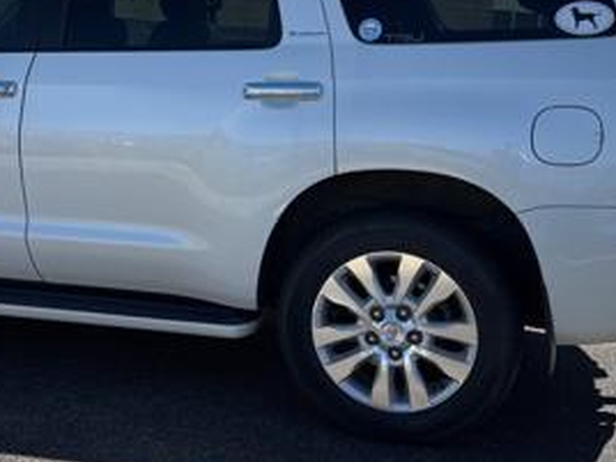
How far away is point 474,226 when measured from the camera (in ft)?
13.3

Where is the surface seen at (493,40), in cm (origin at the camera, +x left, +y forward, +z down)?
(-65, 385, -68)

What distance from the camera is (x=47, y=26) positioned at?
4259 millimetres

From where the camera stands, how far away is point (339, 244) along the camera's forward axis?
3959mm

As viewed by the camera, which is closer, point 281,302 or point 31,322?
point 281,302

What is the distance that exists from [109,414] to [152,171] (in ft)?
3.18

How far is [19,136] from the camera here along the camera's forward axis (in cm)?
419

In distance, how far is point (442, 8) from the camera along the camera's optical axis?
397cm

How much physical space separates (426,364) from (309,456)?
0.54 meters

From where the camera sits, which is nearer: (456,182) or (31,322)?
(456,182)

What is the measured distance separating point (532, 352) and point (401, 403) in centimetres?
148

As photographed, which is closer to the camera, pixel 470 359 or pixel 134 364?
pixel 470 359

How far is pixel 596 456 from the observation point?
13.5 ft

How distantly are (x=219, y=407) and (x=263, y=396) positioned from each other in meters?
0.25

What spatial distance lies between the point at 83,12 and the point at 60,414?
63.4 inches

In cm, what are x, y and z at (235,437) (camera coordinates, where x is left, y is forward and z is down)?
(27, 402, 77)

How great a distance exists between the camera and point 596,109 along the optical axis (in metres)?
3.73

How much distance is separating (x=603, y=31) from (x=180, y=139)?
1546mm

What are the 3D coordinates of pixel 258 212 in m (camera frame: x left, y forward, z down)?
(0.19, 4.01, -0.07)

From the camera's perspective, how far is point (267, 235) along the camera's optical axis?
13.2 feet

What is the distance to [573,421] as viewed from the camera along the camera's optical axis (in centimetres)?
446
